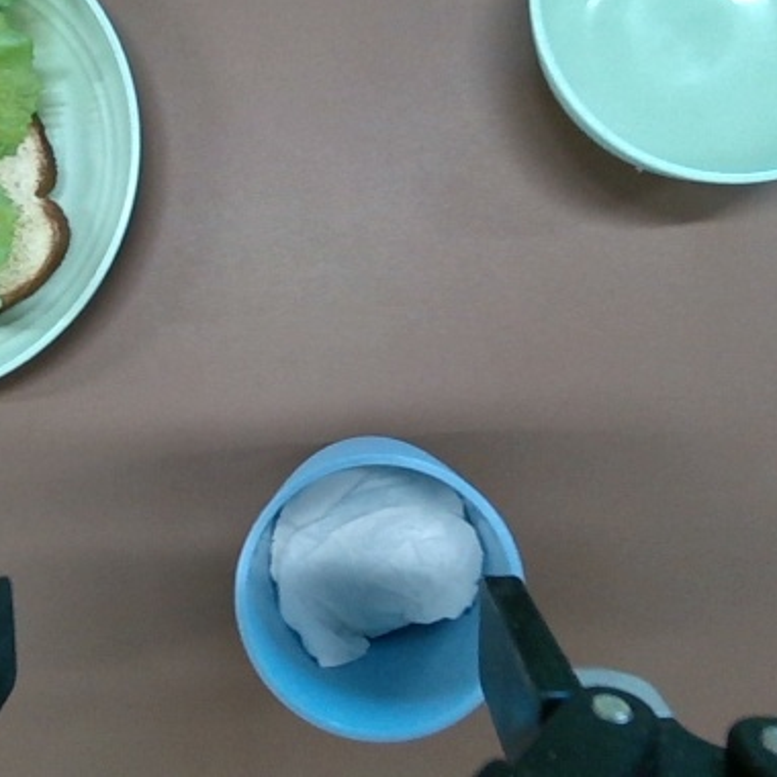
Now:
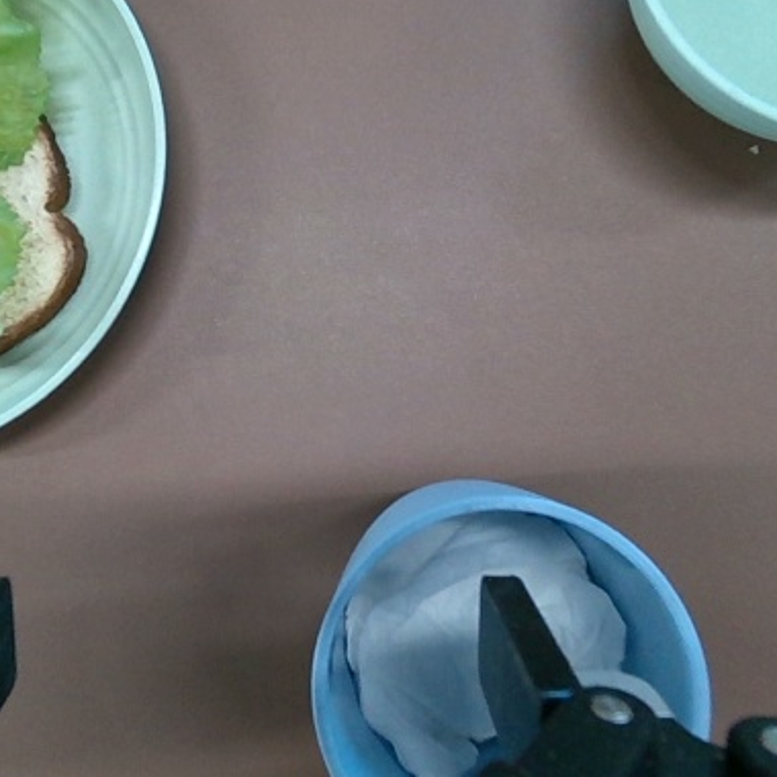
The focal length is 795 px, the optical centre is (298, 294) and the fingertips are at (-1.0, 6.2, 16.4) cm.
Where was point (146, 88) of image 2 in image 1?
[123, 92]
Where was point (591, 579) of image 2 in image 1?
[466, 518]
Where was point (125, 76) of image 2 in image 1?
[106, 79]
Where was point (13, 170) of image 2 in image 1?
[8, 159]
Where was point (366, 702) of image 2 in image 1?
[283, 605]
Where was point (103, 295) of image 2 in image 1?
[84, 270]
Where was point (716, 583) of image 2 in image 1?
[577, 526]
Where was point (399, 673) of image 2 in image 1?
[312, 584]
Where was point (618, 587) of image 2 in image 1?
[480, 526]
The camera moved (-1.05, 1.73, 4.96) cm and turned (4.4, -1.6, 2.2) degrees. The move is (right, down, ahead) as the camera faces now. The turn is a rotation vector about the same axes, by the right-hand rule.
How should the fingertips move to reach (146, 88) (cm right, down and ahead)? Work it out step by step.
In image 1: (123, 92)
Lens distortion: small
With the camera's turn undone = (123, 92) rotated by (-4.4, 1.6, -2.2) degrees = (142, 163)
Disparity in y = 163 - 88 = 75 px
Pixels from centre = 163 - 294 = -131 px
Depth = (focal length · move down - pixels from centre · move ahead) / disparity = (795 · 1.73 - (-131) · 4.96) / 75 = (1375.35 - (-649.76)) / 75 = 2025.11 / 75 = 27.0 cm
Right of the camera = (x - centre x) · depth / focal length = (146 - 298) · 27.0 / 795 = -5.2 cm
Down from the camera = (y - centre y) · depth / focal length = (88 - 294) · 27.0 / 795 = -7.0 cm
From the fingertips = (right, down, depth) - fingertips = (-5.2, -7.0, 27.0) - (-1.0, 6.2, 16.4) = (-4.2, -13.2, 10.6) cm
If I closed now, would that point be between the fingertips? no
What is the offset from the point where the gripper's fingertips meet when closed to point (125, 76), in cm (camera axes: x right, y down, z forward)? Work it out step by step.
In image 1: (106, 79)
Lens distortion: small
With the camera's turn undone = (106, 79) rotated by (-4.4, 1.6, -2.2) degrees = (126, 151)
Disparity in y = 151 - 76 = 75 px
Pixels from centre = 151 - 294 = -143 px
Depth = (focal length · move down - pixels from centre · move ahead) / disparity = (795 · 1.73 - (-143) · 4.96) / 75 = (1375.35 - (-709.28)) / 75 = 2084.63 / 75 = 27.8 cm
Right of the camera = (x - centre x) · depth / focal length = (125 - 298) · 27.8 / 795 = -6.0 cm
Down from the camera = (y - centre y) · depth / focal length = (76 - 294) · 27.8 / 795 = -7.6 cm
From the fingertips = (right, down, depth) - fingertips = (-6.0, -7.6, 27.8) - (-1.0, 6.2, 16.4) = (-5.0, -13.8, 11.4) cm
If I closed now, would that point be between the fingertips? no
